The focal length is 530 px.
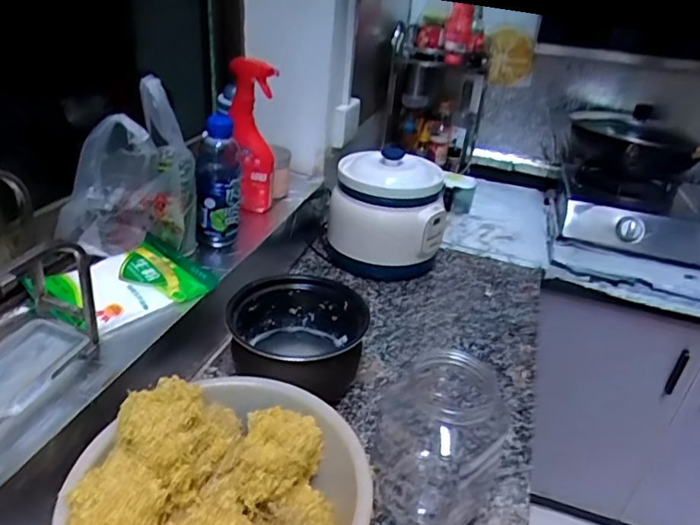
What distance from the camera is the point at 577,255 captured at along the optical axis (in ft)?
4.021

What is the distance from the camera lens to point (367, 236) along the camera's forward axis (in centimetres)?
111.3

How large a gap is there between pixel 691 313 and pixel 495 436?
0.633m

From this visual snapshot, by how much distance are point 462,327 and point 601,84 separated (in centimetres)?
80.5

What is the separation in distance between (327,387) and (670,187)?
3.295 ft

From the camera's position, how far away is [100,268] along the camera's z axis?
2.463 ft

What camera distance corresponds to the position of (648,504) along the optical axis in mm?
1373

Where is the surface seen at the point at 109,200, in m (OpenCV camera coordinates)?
(-0.327, -0.084, 0.724)

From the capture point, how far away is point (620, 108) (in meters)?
1.329

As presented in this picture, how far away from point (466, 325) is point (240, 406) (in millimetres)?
469

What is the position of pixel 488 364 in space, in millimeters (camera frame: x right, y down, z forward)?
(228, 168, 873)

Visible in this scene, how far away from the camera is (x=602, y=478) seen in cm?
138.3

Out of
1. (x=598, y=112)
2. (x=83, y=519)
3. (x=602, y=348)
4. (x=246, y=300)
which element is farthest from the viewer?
(x=598, y=112)

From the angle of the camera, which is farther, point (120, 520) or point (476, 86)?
point (476, 86)

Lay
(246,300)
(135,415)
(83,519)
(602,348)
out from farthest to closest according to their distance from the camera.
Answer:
(602,348), (246,300), (135,415), (83,519)

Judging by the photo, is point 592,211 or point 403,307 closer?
point 403,307

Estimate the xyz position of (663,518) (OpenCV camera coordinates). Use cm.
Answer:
(80.8, 66.0, 137.2)

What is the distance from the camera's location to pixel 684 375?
3.836 ft

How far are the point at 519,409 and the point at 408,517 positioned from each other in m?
0.261

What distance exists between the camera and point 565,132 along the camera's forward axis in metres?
1.425

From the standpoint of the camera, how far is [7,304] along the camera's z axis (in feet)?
2.144

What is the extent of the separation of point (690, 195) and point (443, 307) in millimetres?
794
